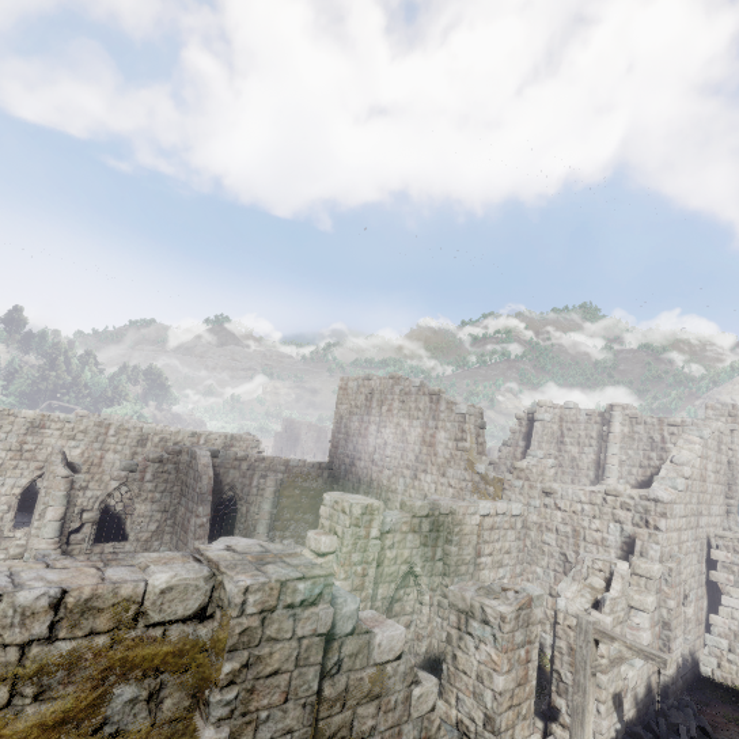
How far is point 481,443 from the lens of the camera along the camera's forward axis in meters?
23.2

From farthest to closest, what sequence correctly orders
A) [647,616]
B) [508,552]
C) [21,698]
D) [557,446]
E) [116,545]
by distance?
[557,446], [116,545], [508,552], [647,616], [21,698]

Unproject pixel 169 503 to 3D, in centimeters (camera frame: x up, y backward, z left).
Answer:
(-697, -2252, 1017)

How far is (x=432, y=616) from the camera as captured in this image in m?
14.1

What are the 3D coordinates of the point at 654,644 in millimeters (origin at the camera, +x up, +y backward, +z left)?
(-8825, -13354, -9064)

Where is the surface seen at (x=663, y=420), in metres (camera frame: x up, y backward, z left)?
(-2.96, -23.34, -16.28)

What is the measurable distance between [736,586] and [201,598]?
21.4 meters

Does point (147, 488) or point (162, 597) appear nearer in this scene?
point (162, 597)

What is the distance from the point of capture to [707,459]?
721 inches

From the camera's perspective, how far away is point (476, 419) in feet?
75.2

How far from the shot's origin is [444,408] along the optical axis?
2336 cm

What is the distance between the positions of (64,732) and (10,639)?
0.99 m

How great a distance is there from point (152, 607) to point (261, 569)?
3.71 ft

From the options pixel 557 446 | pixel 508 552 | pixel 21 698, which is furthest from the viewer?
pixel 557 446

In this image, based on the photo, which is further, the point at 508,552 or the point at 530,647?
the point at 508,552

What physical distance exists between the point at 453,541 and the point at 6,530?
2134 centimetres

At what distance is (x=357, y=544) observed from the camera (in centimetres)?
1185

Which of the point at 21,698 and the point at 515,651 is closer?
the point at 21,698

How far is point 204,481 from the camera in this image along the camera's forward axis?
21.2 m

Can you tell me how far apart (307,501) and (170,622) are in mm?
24072

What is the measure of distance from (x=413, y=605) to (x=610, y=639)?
7602 mm

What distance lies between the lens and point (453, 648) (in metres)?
8.36

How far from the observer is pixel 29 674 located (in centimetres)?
372
